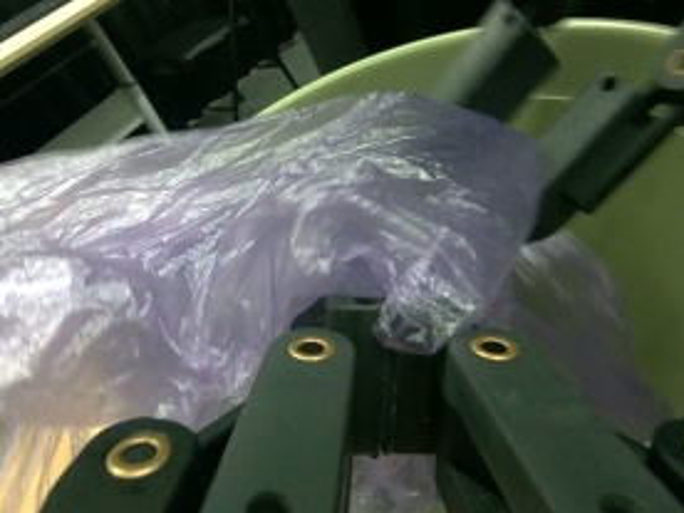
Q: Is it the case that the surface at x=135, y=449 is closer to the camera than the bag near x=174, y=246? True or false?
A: true
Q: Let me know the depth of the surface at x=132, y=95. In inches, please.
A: Maybe 76.9 inches.
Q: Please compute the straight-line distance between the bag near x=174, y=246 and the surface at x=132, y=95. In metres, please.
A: Just about 2.062 metres.
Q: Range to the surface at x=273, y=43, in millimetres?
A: It's 2085 millimetres away.
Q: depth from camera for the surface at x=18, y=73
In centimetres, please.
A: Estimated at 176.5 centimetres.
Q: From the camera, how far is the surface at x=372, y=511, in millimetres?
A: Looks like 105 millimetres.
